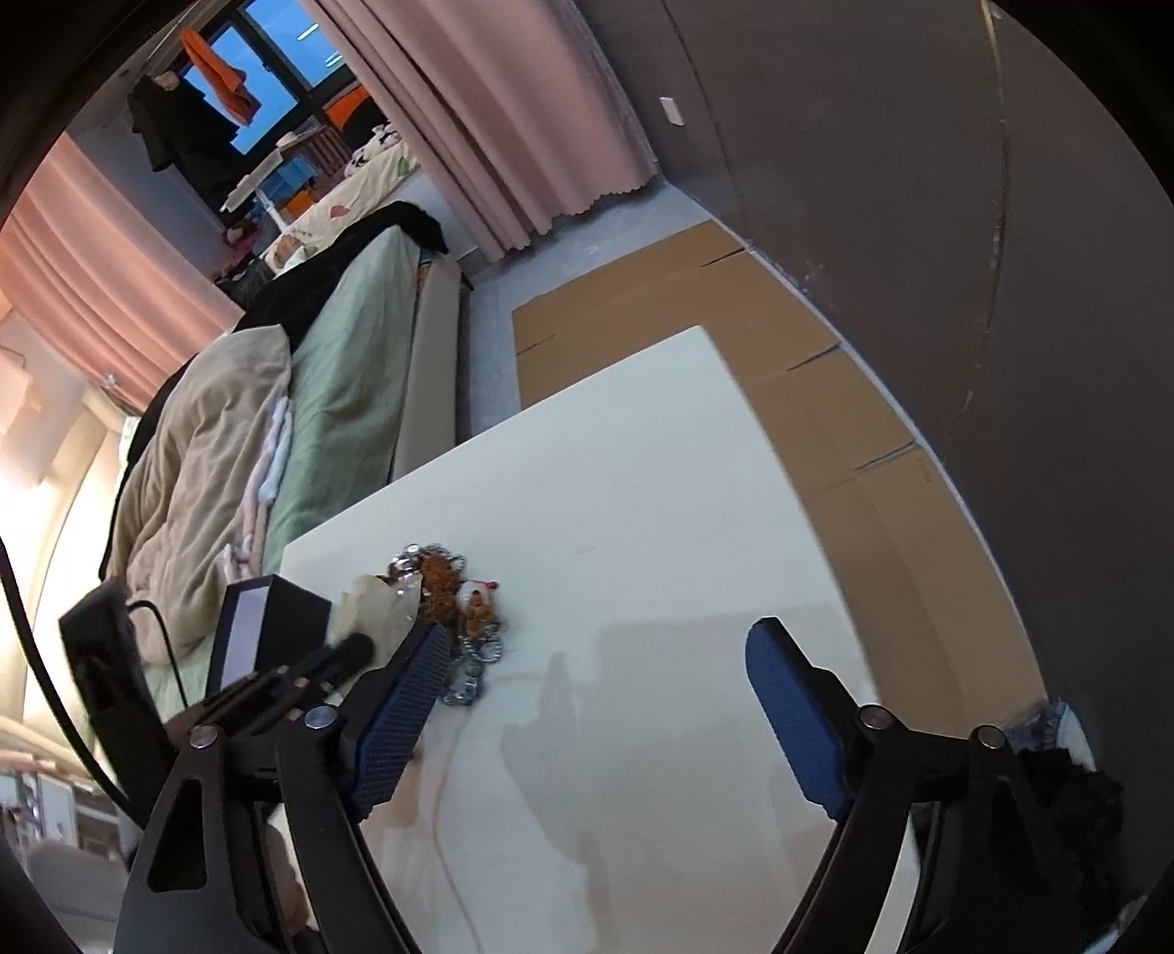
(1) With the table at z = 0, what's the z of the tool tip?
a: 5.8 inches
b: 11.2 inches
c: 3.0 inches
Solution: c
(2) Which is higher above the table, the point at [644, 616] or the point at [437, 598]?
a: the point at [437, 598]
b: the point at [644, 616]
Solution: a
